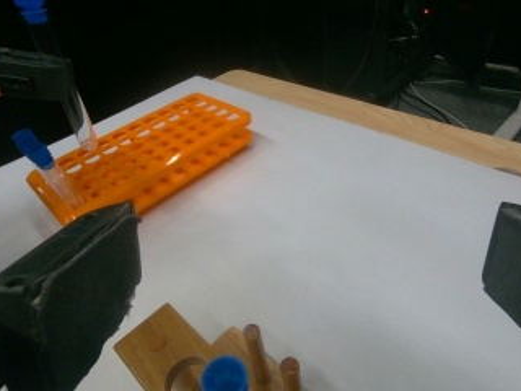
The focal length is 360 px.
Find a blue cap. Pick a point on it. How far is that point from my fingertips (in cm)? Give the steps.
Where the fingertips would meet: at (302, 215), depth ~ 11.2 cm
Blue cap: at (228, 373), depth ~ 12.6 cm
Ahead = object depth - fingertip depth = 12.6 - 11.2 = 1.4 cm
Right of the fingertips ~ -2.5 cm
Down from the fingertips ~ 5.7 cm
Straight-line distance = sqrt(ahead**2 + right**2 + down**2) = sqrt(1.4**2 + (-2.5)**2 + 5.7**2) = 6.4 cm
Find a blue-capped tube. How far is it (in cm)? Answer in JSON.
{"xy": [30, 145], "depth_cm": 29.5}
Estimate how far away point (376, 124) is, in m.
0.513
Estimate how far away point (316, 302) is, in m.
0.285
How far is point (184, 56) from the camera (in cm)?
138.8
